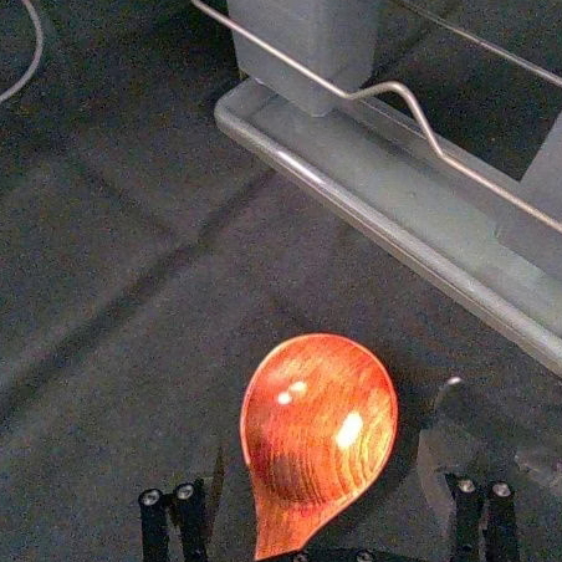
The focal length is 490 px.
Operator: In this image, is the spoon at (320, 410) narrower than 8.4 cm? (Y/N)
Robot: Y
